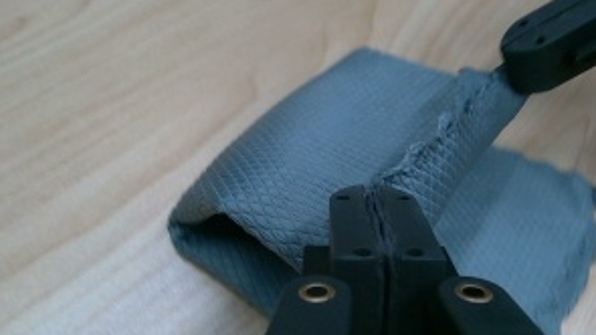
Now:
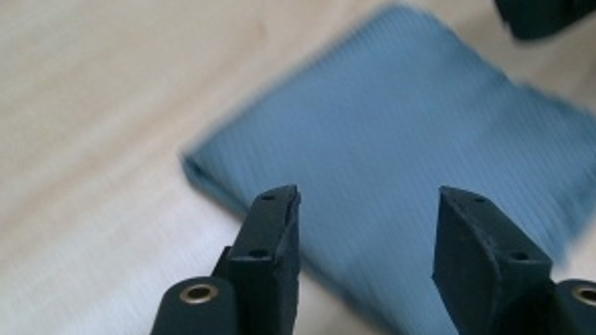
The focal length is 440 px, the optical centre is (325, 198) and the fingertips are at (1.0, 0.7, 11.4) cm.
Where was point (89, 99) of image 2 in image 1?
[72, 156]
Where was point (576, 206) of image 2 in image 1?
[562, 274]
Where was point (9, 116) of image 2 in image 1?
out of view
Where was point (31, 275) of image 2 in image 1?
out of view
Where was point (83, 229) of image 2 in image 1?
[60, 302]
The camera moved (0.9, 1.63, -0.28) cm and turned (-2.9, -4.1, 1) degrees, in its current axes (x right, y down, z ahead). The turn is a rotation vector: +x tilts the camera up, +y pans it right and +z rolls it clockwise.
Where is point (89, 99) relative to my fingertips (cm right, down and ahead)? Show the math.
Match in image 1: (72, 156)
Lens distortion: small
Without the rotation = (72, 156) rotated by (2.9, 4.1, -1) degrees = (110, 139)
Disparity in y = 139 - 99 = 40 px
Pixels from centre = 139 - 198 = -59 px
Depth = (focal length * move down - pixels from centre * move ahead) / disparity = (440 * 1.63 - (-59) * (-0.28)) / 40 = (717.2 - 16.52) / 40 = 700.68 / 40 = 17.5 cm
Right of the camera = (x - centre x) * depth / focal length = (89 - 325) * 17.5 / 440 = -9.4 cm
Down from the camera = (y - centre y) * depth / focal length = (99 - 198) * 17.5 / 440 = -3.9 cm
From the fingertips = (right, down, depth) - fingertips = (-9.4, -3.9, 17.5) - (1.0, 0.7, 11.4) = (-10.4, -4.6, 6.1) cm
If I closed now, would that point be between the fingertips? no
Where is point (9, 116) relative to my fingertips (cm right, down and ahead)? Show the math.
Match in image 1: out of view, so can't triangulate
Depth: about 16.5 cm
Right of the camera: about -12.0 cm
Down from the camera: about -3.1 cm
From the fingertips = (right, down, depth) - fingertips = (-12.0, -3.1, 16.5) - (1.0, 0.7, 11.4) = (-13.0, -3.8, 5.1) cm
If I closed now, would that point be between the fingertips? no
